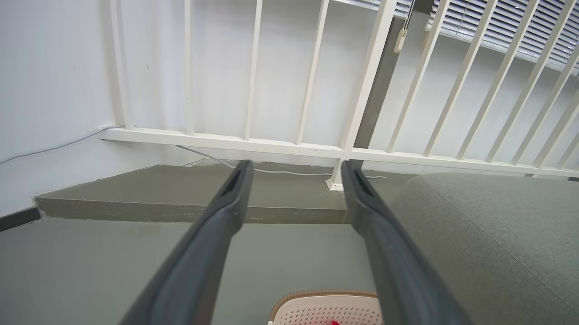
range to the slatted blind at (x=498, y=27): 0.771 metres
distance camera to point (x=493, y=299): 0.371 metres
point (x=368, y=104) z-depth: 1.000 metres
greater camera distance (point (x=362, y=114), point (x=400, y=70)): Point (x=400, y=70)
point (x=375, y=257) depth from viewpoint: 0.070 metres
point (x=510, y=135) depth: 1.013 metres
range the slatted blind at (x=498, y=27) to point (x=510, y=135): 0.534 metres
